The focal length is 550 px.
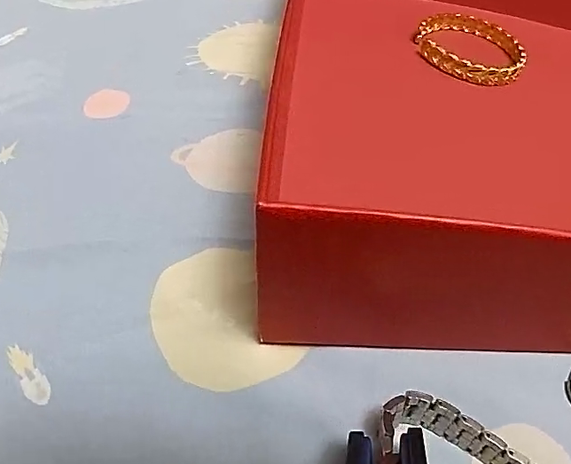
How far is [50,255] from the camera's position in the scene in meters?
0.161

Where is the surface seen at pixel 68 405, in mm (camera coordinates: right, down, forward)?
(-57, 41, 129)

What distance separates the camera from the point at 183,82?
22.6cm

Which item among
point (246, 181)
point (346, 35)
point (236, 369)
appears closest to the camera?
point (236, 369)

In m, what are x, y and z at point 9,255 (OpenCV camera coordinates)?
(-0.089, 0.004, 0.161)

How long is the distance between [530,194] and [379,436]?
114 millimetres

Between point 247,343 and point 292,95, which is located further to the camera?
point 292,95

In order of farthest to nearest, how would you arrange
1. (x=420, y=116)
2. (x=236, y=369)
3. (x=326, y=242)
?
(x=420, y=116) → (x=236, y=369) → (x=326, y=242)

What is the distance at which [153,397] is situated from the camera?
132 millimetres

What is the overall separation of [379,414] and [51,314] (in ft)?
0.313

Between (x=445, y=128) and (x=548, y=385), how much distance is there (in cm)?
11.4

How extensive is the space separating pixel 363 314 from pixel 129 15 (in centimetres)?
22.3

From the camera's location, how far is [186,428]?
0.126m

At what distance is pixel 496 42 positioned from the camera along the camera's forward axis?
0.881 feet

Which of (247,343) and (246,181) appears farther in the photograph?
(246,181)

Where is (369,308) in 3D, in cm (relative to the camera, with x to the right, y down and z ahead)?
(2.0, 1.8, 12.9)

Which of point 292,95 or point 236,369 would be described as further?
point 292,95

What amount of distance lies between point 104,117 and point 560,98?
207 mm

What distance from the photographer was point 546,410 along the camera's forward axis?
0.130m

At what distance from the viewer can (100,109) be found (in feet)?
0.697

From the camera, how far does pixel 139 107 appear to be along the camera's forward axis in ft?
0.698

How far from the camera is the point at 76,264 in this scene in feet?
0.523

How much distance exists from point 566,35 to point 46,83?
0.948 feet
